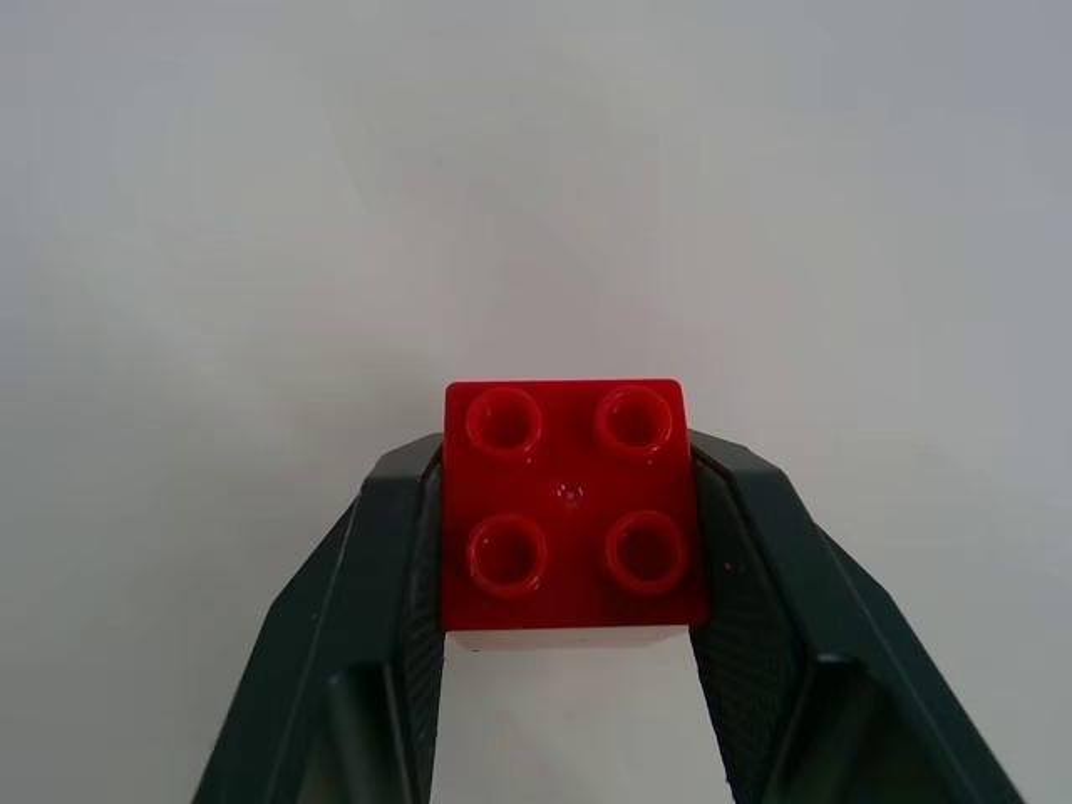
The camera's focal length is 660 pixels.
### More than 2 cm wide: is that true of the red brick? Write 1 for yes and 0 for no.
1

